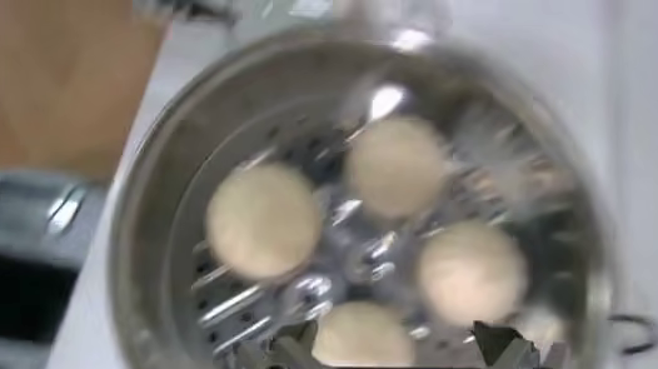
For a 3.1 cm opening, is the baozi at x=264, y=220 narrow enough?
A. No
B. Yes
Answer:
A
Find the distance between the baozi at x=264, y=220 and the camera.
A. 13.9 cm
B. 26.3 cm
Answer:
B
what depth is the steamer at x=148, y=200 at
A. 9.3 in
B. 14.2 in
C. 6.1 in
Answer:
A
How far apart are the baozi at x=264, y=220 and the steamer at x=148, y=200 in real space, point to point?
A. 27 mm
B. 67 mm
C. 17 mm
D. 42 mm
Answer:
B
